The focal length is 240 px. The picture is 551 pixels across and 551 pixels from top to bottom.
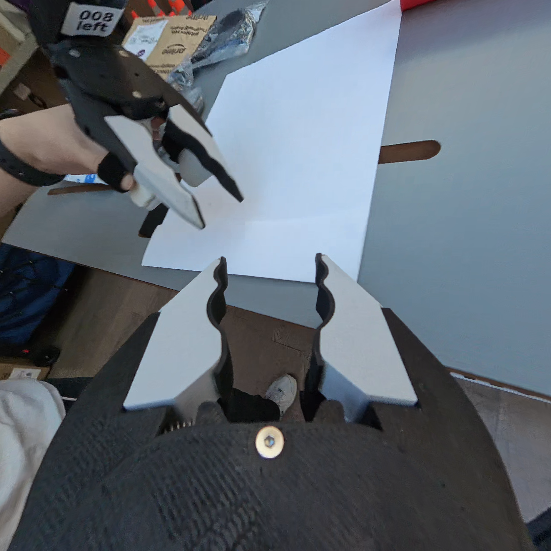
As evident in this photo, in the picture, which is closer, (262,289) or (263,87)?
(262,289)

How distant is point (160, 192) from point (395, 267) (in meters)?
0.191

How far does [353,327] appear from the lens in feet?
0.275

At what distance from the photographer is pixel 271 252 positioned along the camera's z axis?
232 mm

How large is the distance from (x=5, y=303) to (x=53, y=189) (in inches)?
65.92

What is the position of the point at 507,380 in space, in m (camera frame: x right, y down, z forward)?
(0.126, 0.057, 0.128)

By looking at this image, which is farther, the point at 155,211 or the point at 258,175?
the point at 155,211

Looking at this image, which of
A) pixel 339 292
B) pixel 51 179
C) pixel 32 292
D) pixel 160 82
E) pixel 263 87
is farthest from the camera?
pixel 32 292

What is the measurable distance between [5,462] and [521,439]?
109.5 centimetres

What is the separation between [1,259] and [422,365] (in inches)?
113.64

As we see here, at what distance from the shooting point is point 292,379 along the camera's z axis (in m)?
1.009

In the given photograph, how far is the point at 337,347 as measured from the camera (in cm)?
7.6

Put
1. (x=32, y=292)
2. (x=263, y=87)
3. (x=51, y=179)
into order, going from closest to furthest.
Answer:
1. (x=51, y=179)
2. (x=263, y=87)
3. (x=32, y=292)

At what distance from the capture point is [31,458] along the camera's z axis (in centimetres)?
21.3

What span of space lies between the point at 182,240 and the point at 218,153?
0.400 feet

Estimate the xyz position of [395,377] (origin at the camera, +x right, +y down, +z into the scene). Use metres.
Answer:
(0.034, 0.029, 0.067)

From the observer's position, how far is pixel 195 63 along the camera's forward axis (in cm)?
45.7

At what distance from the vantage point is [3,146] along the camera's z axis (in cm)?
20.3

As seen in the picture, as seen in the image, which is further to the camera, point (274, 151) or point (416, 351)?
point (274, 151)

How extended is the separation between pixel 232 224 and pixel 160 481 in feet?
0.822

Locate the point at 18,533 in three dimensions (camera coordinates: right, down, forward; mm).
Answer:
(-45, 46, 41)

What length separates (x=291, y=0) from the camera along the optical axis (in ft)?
1.378

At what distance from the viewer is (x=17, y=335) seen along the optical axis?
1.741m
